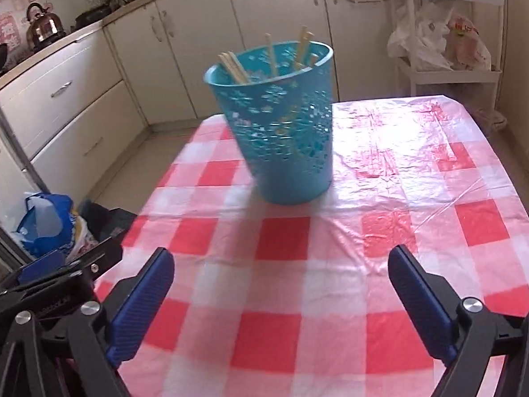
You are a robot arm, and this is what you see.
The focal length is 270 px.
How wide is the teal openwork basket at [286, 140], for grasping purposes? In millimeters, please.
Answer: I'd estimate 108mm.
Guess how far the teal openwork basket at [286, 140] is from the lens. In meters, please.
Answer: 0.257m, roughly.
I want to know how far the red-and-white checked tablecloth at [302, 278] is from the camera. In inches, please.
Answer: The red-and-white checked tablecloth at [302, 278] sits about 9.7in away.
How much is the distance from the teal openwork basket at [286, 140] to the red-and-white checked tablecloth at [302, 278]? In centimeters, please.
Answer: Roughly 13.2cm in a straight line.
